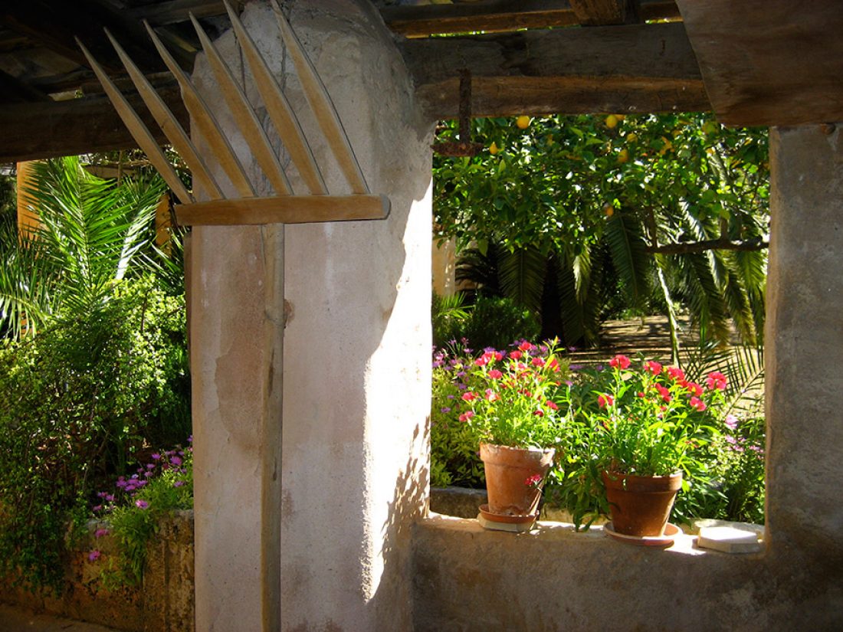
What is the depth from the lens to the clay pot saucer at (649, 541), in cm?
316.0
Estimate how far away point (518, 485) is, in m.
3.322
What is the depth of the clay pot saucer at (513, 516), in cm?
332.4
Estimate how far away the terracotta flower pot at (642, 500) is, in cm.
317.4
